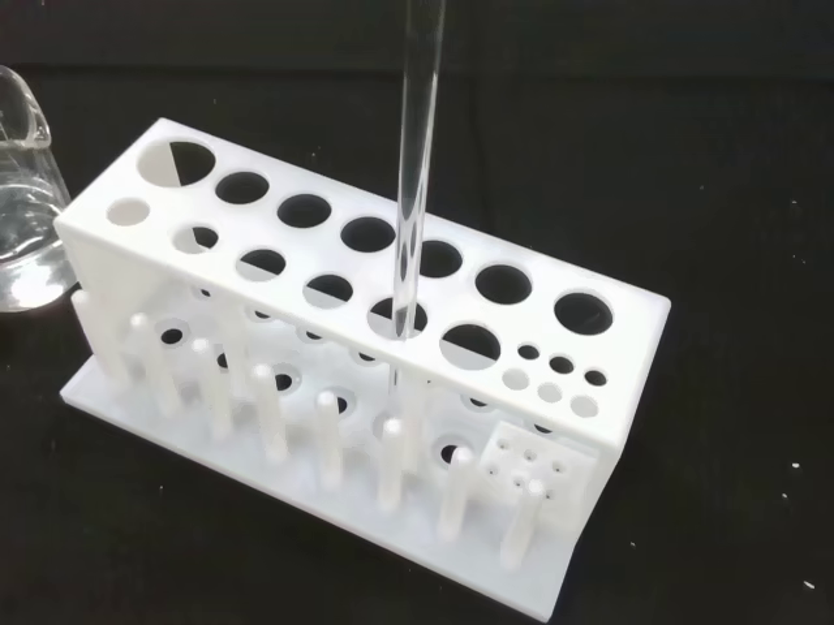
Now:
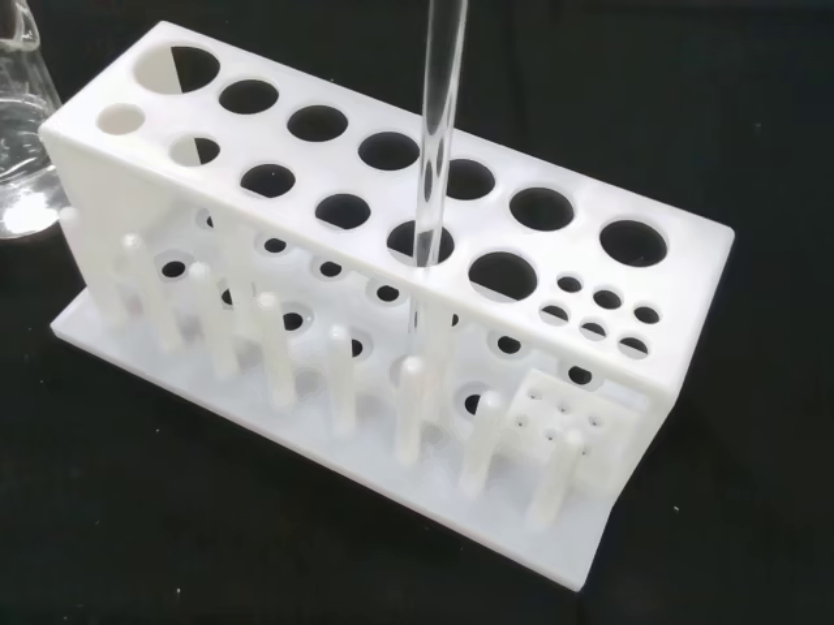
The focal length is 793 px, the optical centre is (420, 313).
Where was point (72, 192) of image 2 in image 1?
[83, 276]
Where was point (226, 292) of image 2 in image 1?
[221, 356]
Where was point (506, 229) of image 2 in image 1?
[472, 303]
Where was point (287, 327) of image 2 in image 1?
[278, 388]
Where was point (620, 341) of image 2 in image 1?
[573, 402]
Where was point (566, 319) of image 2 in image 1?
[525, 384]
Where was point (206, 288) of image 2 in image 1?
[207, 360]
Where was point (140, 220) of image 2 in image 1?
[142, 295]
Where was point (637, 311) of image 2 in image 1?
[587, 375]
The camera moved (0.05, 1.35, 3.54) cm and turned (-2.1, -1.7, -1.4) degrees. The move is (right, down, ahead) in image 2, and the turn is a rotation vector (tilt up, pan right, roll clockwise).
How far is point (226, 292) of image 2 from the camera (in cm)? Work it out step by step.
Same point in image 1: (221, 356)
Lens distortion: small
Without the rotation = (221, 356) rotated by (2.1, 1.7, 1.4) degrees = (245, 322)
Shift in y = 322 - 292 = 30 px
Pixels from centre = 322 - 313 = 9 px
Depth = (focal length * move down - pixels from centre * move ahead) / shift = (793 * 1.35 - 9 * 3.54) / 30 = (1070.55 - 31.86) / 30 = 1038.69 / 30 = 34.6 cm
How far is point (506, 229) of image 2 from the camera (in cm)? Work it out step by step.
Same point in image 1: (472, 303)
Lens distortion: small
Without the rotation = (472, 303) rotated by (2.1, 1.7, 1.4) degrees = (496, 275)
Shift in y = 275 - 229 = 46 px
Pixels from centre = 275 - 313 = -38 px
Depth = (focal length * move down - pixels from centre * move ahead) / shift = (793 * 1.35 - (-38) * 3.54) / 46 = (1070.55 - (-134.52)) / 46 = 1205.07 / 46 = 26.2 cm
